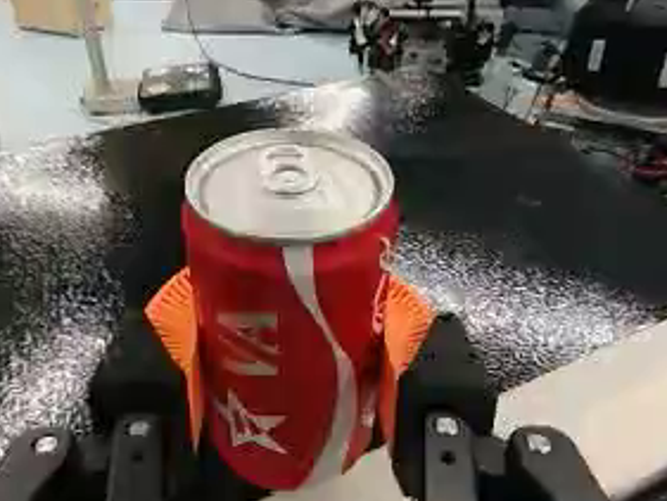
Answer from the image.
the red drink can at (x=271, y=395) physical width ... 4.9 centimetres
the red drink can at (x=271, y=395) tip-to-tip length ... 11.2 centimetres
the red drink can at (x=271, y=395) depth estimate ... 15.8 centimetres
